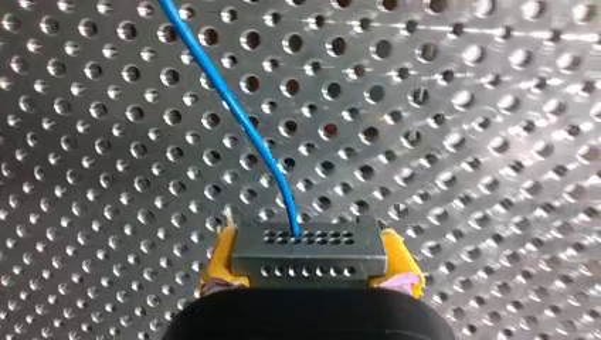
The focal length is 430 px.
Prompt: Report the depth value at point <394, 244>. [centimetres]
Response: 12.3 centimeters

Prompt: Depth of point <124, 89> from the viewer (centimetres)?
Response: 21.7 centimeters

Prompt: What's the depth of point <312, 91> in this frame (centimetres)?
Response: 20.4 centimeters

